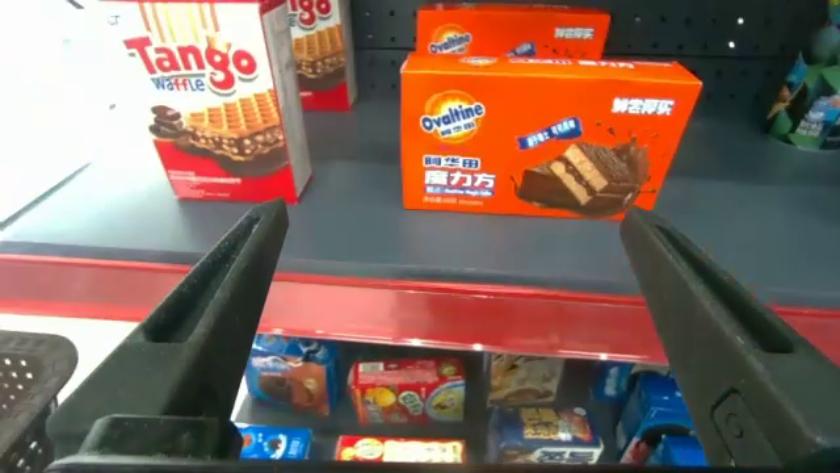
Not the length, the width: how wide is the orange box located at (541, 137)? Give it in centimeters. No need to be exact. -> I'd estimate 10 centimeters.
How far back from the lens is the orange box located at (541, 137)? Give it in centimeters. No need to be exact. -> The camera is 26 centimeters from the orange box located at (541, 137).
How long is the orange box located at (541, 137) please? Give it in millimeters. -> That's around 166 millimeters.
